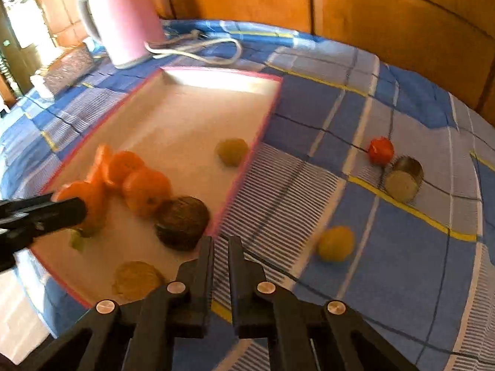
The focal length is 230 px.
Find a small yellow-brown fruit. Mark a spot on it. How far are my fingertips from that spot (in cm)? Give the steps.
Where the fingertips would meet: at (222, 244), depth ~ 12.9 cm
Small yellow-brown fruit: at (232, 151), depth ~ 20.0 cm
Ahead = object depth - fingertip depth = 20.0 - 12.9 = 7.1 cm
Right of the fingertips ~ 1.0 cm
Down from the fingertips ~ -6.3 cm
Straight-line distance = sqrt(ahead**2 + right**2 + down**2) = sqrt(7.1**2 + 1.0**2 + (-6.3)**2) = 9.5 cm
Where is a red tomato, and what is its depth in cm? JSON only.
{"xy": [381, 151], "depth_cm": 18.1}
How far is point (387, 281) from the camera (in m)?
0.126
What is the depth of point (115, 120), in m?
0.268
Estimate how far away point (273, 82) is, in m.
0.255
